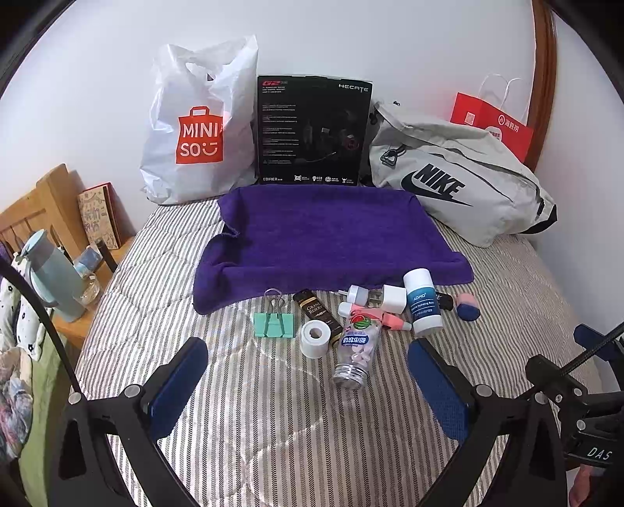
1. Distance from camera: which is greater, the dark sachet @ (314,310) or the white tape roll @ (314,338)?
The dark sachet.
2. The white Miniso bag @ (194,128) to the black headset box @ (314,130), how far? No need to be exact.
22 centimetres.
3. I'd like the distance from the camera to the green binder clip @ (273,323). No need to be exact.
25 centimetres.
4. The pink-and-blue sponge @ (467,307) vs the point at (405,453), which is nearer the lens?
The point at (405,453).
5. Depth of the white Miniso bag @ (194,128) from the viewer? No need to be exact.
31 centimetres.
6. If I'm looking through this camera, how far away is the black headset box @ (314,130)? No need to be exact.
40 centimetres.
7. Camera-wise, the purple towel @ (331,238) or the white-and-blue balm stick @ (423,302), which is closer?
The white-and-blue balm stick.
